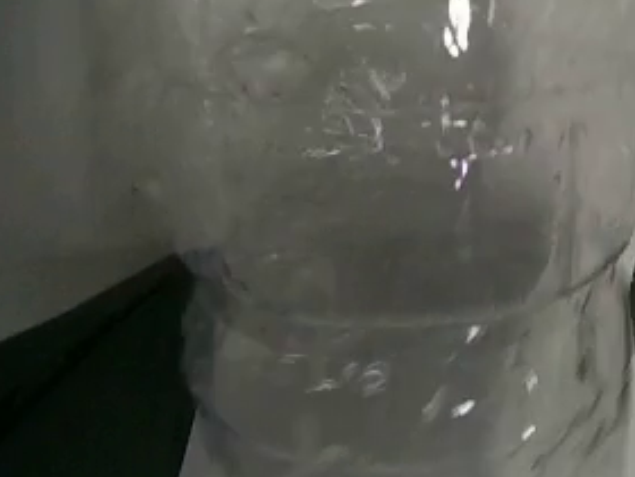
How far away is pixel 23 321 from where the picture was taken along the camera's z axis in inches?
6.03

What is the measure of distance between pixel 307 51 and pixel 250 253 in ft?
0.110

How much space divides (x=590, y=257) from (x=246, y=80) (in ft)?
0.230

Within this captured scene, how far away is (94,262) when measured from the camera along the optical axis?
151 mm

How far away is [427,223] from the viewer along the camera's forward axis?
0.146 metres

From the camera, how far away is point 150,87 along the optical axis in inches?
5.38

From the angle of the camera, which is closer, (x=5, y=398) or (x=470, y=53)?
(x=5, y=398)

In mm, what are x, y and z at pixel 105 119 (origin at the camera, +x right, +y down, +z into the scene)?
(-32, -18, 140)

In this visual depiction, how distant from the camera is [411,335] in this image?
0.152 m

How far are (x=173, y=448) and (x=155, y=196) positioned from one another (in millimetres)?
38

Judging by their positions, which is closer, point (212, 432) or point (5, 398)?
point (5, 398)

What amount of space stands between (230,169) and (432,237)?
3.4 cm

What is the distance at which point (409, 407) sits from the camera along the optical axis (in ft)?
0.511

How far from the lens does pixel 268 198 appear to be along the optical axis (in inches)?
5.62

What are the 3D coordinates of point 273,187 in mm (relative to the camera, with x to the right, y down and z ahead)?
(-7, -8, 142)

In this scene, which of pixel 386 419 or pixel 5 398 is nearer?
pixel 5 398

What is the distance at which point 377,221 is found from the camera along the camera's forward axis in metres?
0.145

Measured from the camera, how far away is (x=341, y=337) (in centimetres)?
15.1

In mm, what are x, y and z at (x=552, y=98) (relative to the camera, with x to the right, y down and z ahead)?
(39, -23, 145)

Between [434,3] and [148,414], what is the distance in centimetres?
7.2

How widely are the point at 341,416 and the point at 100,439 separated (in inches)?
2.12
